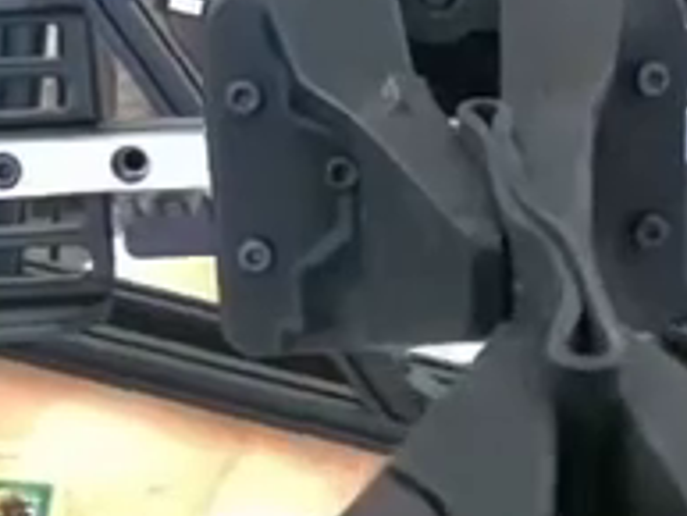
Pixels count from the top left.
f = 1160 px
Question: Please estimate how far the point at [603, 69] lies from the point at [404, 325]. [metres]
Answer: About 0.05 m.

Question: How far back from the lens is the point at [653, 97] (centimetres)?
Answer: The depth is 16 cm.

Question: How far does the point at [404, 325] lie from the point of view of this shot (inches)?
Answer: I'd say 7 in.

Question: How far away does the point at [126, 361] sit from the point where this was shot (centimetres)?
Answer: Somewhere near 60 cm.

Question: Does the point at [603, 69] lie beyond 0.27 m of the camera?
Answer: no

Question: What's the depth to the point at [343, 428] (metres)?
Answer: Estimated at 0.58 m.

